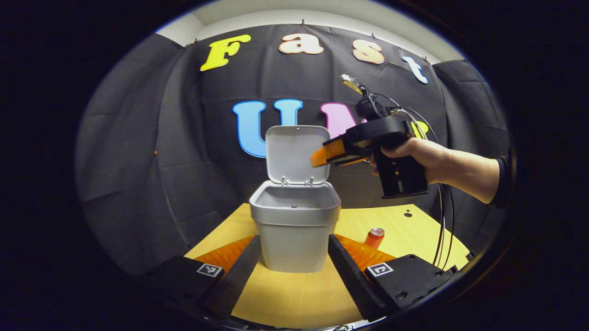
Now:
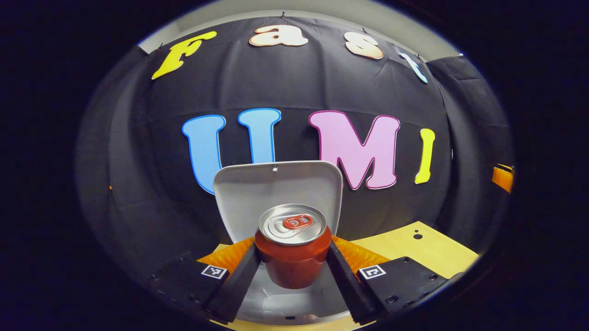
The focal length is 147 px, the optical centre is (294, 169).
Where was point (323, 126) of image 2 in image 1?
[330, 113]
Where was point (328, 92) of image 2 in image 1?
[335, 89]
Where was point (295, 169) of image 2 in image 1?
[306, 130]
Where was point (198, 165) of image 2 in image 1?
[243, 136]
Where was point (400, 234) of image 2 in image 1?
[392, 210]
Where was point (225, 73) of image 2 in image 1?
[263, 72]
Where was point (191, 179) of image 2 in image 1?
[235, 144]
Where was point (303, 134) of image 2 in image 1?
[316, 117]
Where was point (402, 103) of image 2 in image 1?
[397, 99]
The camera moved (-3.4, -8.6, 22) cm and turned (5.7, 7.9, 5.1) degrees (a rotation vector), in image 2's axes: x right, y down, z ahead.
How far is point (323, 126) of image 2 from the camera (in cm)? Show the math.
Match in image 1: (330, 113)
Lens distortion: too large to triangulate
Depth by eye: about 43.0 cm
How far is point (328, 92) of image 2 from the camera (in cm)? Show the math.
Match in image 1: (335, 89)
Lens distortion: too large to triangulate
Depth by eye: about 40.9 cm
